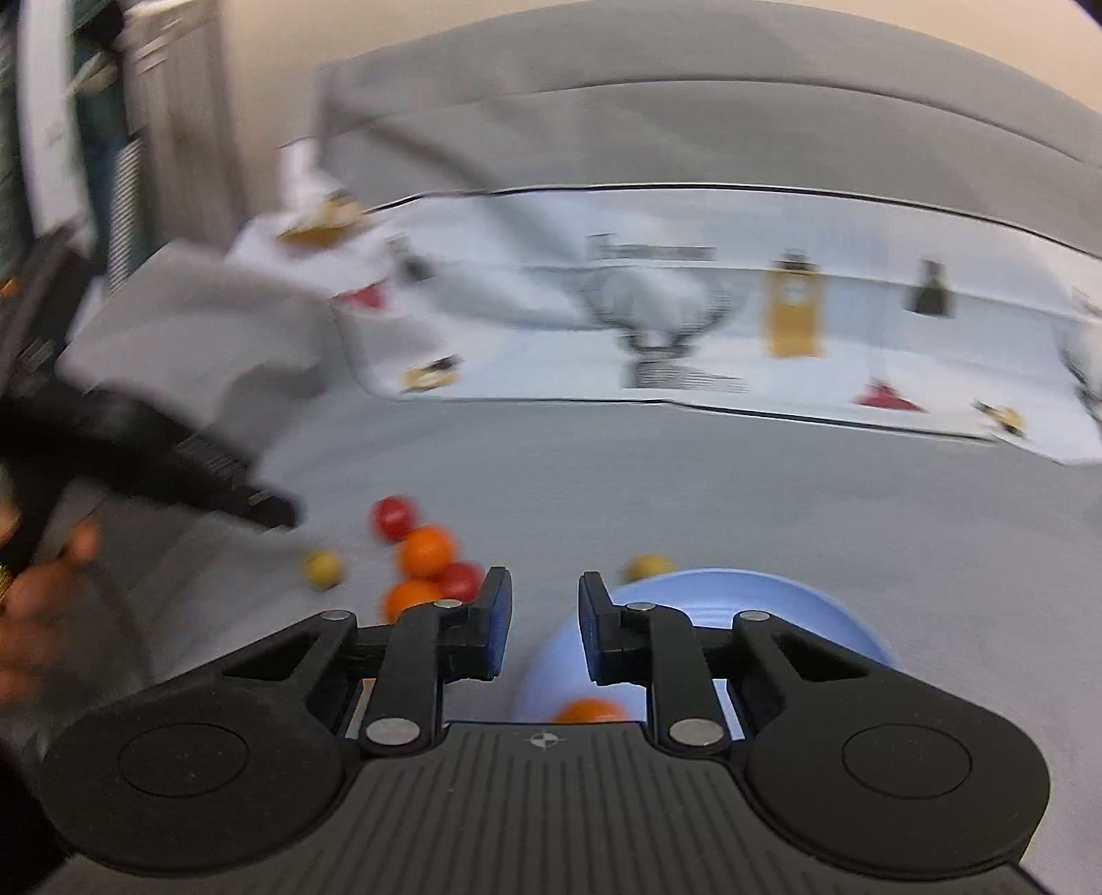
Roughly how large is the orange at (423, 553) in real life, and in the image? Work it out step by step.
Actual span: about 3.9 cm
Edge pixels: (403, 574), (446, 531)
Apparent span = sqrt((446 - 403)^2 + (574 - 531)^2) = 61 px
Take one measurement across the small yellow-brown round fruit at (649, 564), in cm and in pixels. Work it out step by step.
Actual span: about 2.9 cm
Edge pixels: (624, 571), (669, 560)
Apparent span = sqrt((669 - 624)^2 + (571 - 560)^2) = 46 px
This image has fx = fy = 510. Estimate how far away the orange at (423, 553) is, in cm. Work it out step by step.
Depth = focal length * actual span / apparent span = 510 * 3.9 / 61 = 32.6 cm
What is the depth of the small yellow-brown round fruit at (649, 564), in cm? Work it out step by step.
Depth = focal length * actual span / apparent span = 510 * 2.9 / 46 = 32.2 cm
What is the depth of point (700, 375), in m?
0.503
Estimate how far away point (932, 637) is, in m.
0.238
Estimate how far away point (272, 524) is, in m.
0.237
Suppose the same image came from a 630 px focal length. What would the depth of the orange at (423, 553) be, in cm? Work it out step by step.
Depth = focal length * actual span / apparent span = 630 * 3.9 / 61 = 40.3 cm
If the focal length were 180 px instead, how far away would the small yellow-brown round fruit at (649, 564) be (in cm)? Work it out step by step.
Depth = focal length * actual span / apparent span = 180 * 2.9 / 46 = 11.3 cm
